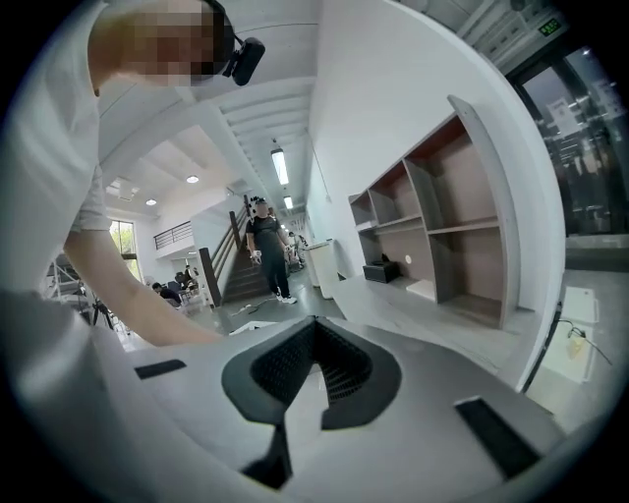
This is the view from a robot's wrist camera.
Operator: From where the camera is, is the spot at <317, 187> the more distant one compared to the spot at <337, 312>? (yes/no)
Robot: Yes
Operator: Is the spot at <269, 174> located more distant from the camera compared to the spot at <326, 284>? (yes/no)
Robot: Yes
Operator: Can you tell how far the spot at <438, 157> is from the camera in m? Leave out the unit.
Robot: 0.4
Operator: Tell me the distance from the viewpoint to the spot at <288, 218>. Report lengths in m. Leave out the unit.
Robot: 4.5
Operator: Could you check if the spot at <330, 263> is closer to the camera than 3.6m? (yes/no)
Robot: Yes
Operator: Determine the distance from the spot at <337, 312> to the spot at <269, 174>. Report lengths in m. Leave out the unit.
Robot: 3.3
Operator: how far the spot at <438, 157> from the spot at <330, 263>
Report lengths in m. Leave out the unit.
Robot: 1.8
